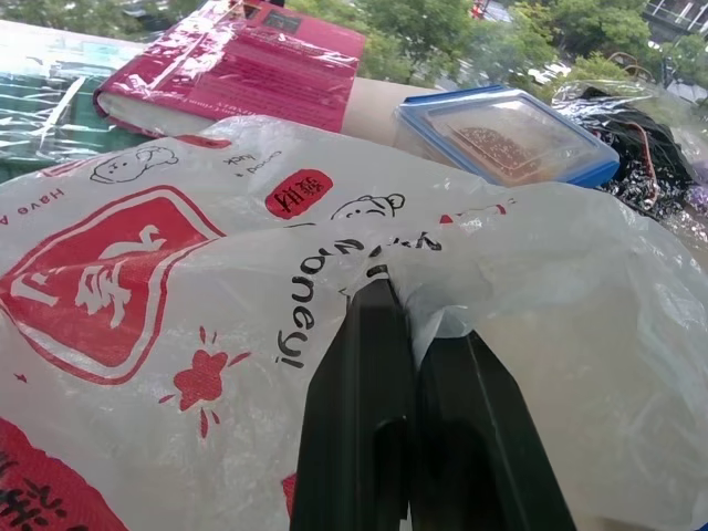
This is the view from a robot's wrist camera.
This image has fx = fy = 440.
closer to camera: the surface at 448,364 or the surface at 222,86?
the surface at 448,364

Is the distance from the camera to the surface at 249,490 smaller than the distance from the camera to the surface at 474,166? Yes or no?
yes

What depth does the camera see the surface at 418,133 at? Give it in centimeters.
33.5 cm

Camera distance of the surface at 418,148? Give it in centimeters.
33.1 cm

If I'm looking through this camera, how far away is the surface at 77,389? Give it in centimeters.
11.7 cm

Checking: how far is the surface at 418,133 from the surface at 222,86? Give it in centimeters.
14.6 cm

